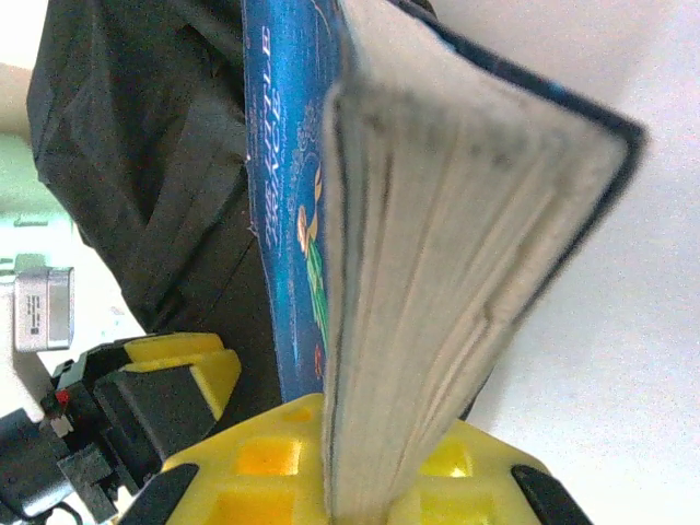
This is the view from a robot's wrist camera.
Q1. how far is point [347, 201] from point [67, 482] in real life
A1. 26.1 cm

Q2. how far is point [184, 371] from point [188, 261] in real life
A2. 8.1 cm

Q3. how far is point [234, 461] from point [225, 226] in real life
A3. 21.2 cm

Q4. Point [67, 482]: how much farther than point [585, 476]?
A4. 4.2 cm

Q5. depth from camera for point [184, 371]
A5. 23.1 cm

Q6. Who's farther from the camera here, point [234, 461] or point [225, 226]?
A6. Point [225, 226]

